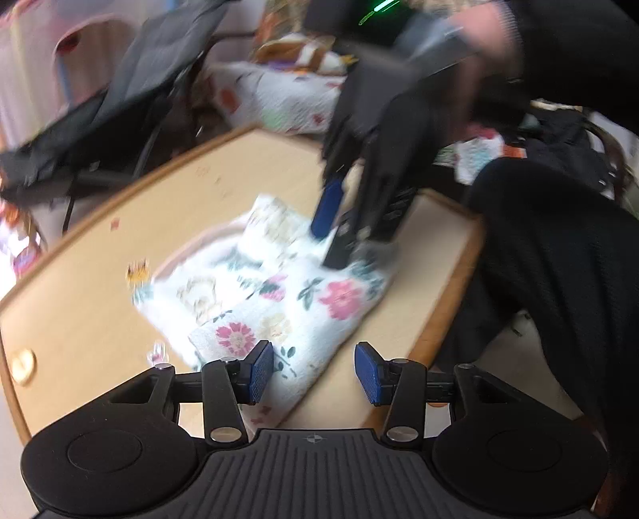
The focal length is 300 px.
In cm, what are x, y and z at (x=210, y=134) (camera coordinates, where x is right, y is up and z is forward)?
(-44.8, 61.3, 112.5)

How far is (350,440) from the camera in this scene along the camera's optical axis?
59 millimetres

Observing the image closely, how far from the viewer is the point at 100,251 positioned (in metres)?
0.302

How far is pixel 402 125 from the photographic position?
0.472 ft

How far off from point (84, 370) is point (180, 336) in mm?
113

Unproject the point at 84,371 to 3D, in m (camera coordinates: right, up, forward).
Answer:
(-0.216, -0.088, 0.210)

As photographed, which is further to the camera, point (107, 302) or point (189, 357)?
point (107, 302)

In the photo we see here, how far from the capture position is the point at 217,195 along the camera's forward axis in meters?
0.375

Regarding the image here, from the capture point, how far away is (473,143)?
28.47 inches

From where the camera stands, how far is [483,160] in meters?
0.730

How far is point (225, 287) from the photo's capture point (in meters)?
0.242

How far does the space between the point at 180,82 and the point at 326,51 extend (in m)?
0.730

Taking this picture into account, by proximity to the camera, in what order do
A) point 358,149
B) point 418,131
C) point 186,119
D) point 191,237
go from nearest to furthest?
point 418,131, point 358,149, point 191,237, point 186,119

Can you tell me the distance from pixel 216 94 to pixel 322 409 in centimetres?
124.9

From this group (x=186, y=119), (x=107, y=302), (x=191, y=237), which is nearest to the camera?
(x=107, y=302)

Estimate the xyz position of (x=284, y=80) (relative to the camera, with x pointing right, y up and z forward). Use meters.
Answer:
(-0.113, 0.727, 0.931)

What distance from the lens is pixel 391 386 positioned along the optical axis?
10.2cm

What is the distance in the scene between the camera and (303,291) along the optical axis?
0.753ft

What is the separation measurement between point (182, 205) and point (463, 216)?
37.4cm

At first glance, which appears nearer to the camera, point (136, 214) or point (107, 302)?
point (107, 302)

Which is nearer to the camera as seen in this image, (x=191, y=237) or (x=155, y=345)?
(x=155, y=345)

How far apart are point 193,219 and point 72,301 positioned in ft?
0.589

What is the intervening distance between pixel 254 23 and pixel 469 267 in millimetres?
1730
